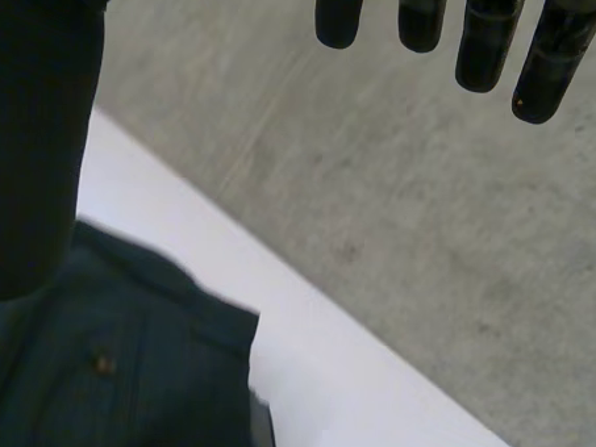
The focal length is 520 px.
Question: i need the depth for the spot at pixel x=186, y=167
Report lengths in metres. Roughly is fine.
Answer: 0.79 metres.

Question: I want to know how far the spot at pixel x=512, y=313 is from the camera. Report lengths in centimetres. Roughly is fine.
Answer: 65 centimetres.

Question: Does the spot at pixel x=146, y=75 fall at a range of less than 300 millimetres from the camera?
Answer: No.

